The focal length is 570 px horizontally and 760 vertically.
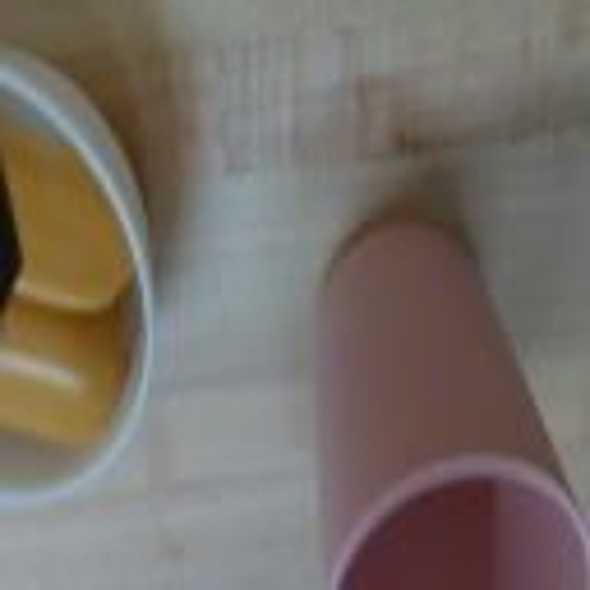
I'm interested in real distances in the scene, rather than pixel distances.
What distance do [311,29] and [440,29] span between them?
0.141 feet

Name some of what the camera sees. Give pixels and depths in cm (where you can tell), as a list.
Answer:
- small white bowl (140, 348)
- pink cup (440, 417): 14.4 cm

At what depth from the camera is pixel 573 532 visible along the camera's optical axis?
0.494 feet

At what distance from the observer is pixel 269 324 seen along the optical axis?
9.06 inches

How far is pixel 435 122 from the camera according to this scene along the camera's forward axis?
0.663 feet

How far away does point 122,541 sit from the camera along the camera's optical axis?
0.27m

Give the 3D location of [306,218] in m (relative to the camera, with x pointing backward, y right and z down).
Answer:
(-0.214, 0.004, -0.021)

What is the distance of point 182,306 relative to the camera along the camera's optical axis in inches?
8.92

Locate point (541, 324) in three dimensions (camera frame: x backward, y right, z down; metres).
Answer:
(-0.231, 0.099, 0.010)

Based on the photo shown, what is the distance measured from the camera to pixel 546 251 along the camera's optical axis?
220 mm

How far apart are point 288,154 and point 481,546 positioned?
0.12 meters

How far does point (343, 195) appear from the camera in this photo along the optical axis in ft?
0.69

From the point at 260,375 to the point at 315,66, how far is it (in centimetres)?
9.7

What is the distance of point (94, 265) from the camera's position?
18.1cm
